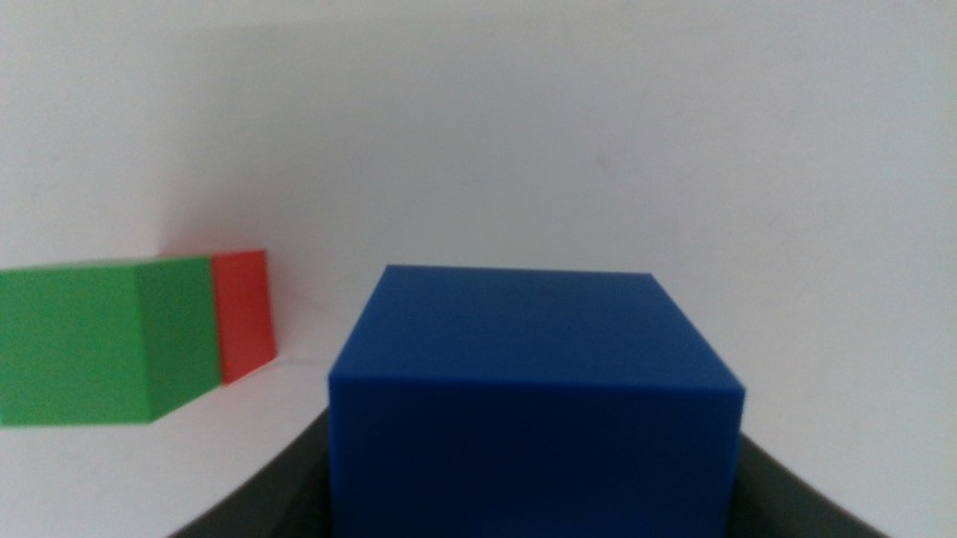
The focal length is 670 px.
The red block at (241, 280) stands 44 mm high.
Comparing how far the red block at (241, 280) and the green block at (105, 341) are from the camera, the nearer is the green block.
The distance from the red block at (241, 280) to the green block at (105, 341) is 77 mm.
